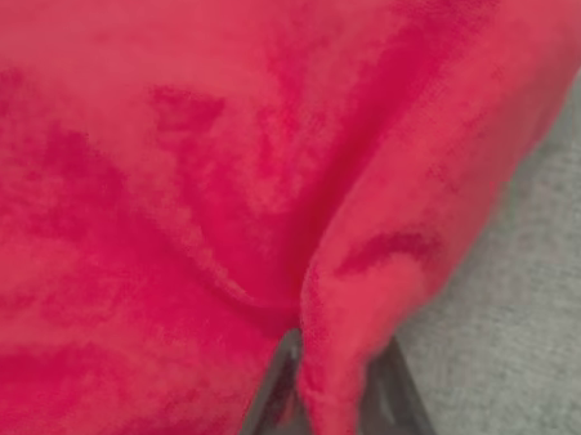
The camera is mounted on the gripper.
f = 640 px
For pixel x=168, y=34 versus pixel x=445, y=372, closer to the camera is pixel x=445, y=372.
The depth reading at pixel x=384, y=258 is 3.4 inches.
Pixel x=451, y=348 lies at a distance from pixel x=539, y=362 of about 0.5 inches.
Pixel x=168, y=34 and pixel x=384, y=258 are 2.7 inches apart.
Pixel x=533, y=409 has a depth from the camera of 3.6 inches.
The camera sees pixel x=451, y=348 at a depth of 3.9 inches.
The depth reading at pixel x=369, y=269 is 3.3 inches.
